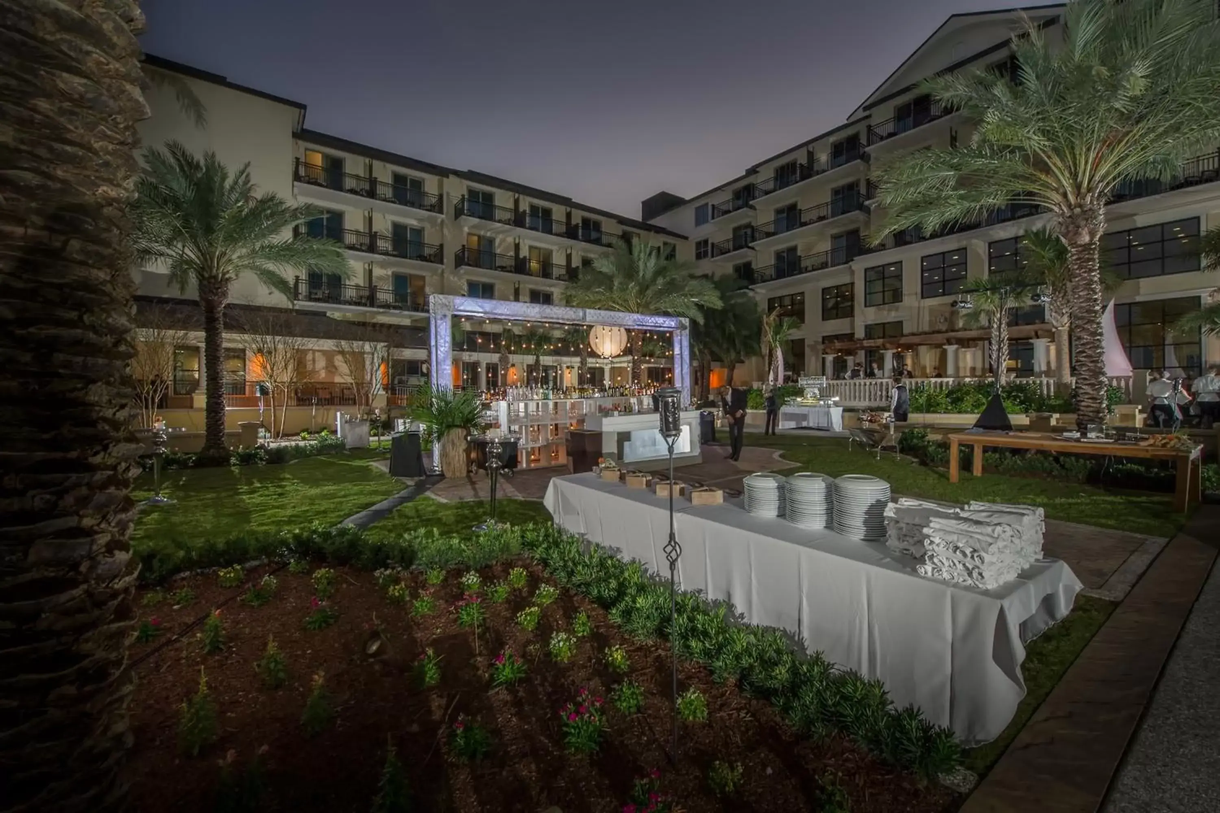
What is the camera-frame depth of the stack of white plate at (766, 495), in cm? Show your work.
Opposite edges: (764, 472), (764, 517)
True span across the line of sight ≈ 33.9 cm
Apparent span = 517 - 472 = 45 px
Focal length ≈ 540 px
Depth = focal length * true span / apparent span = 540 * 33.9 / 45 = 406.8 cm
